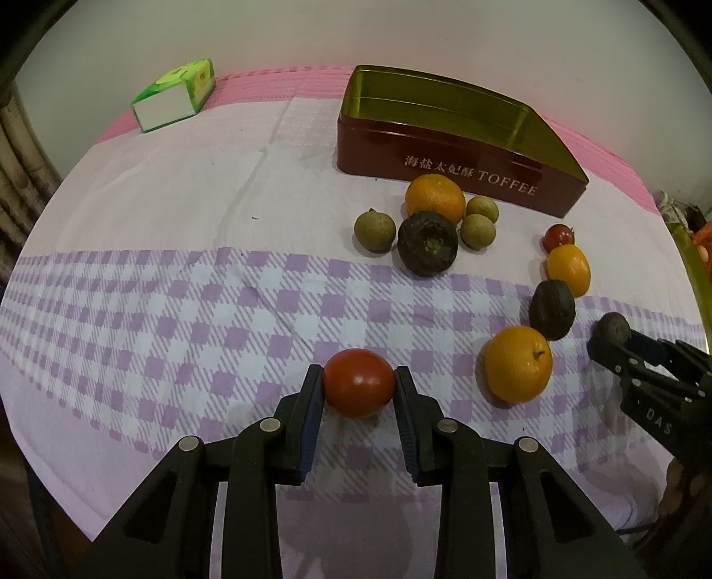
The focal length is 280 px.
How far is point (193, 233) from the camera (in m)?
0.173
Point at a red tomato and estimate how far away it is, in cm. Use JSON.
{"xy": [358, 383], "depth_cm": 10.3}
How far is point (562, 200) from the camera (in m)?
0.189
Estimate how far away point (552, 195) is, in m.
0.187
